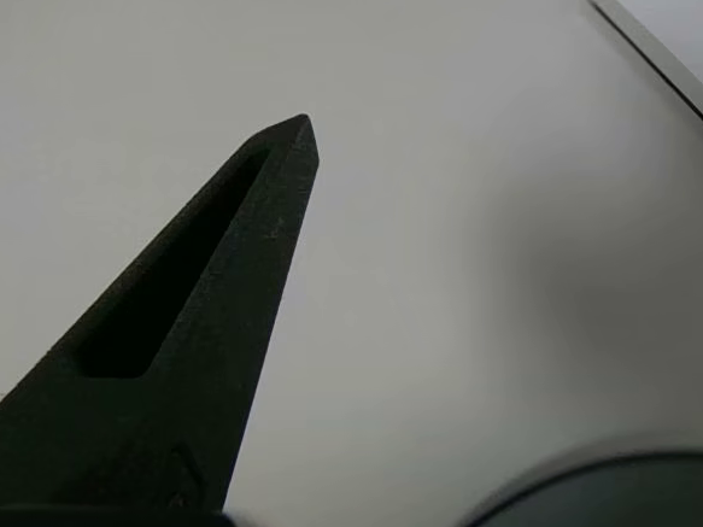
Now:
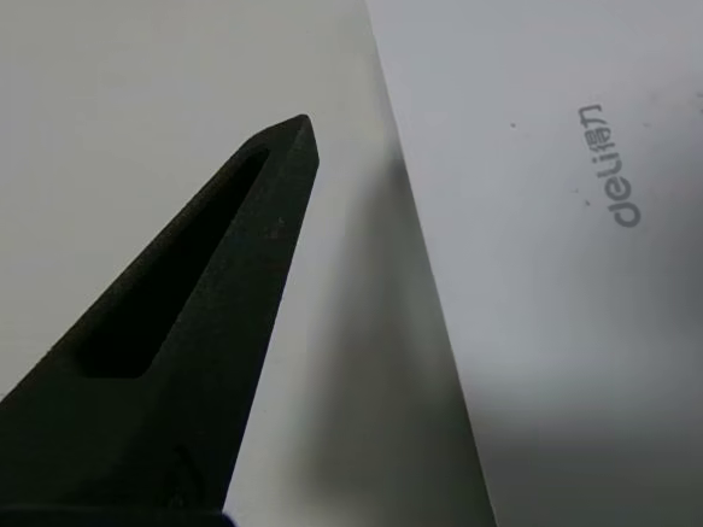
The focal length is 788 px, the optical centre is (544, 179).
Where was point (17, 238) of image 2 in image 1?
[443, 158]
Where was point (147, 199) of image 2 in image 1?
[491, 122]
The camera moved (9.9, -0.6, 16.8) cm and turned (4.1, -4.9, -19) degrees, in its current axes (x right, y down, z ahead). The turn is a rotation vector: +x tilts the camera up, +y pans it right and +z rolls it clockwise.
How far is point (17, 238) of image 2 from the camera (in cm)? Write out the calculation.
Match in image 1: (443, 158)
Lens distortion: small
Without the rotation = (443, 158) rotated by (-4.1, 4.9, 19) degrees = (513, 193)
Parallax in x = 513 − 17 = 496 px
Pixels from centre = 513 − 544 = -31 px
Depth = (focal length × move right − pixels from centre × move ahead) / parallax = (788 × 9.9 − (-31) × 16.8) / 496 = (7801.2 − (-520.8)) / 496 = 8322 / 496 = 16.8 cm
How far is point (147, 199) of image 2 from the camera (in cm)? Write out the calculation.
Match in image 1: (491, 122)
Lens distortion: small
Without the rotation = (491, 122) rotated by (-4.1, 4.9, 19) degrees = (569, 175)
Parallax in x = 569 − 147 = 422 px
Pixels from centre = 569 − 544 = 25 px
Depth = (focal length × move right − pixels from centre × move ahead) / parallax = (788 × 9.9 − 25 × 16.8) / 422 = (7801.2 − 420) / 422 = 7381.2 / 422 = 17.5 cm
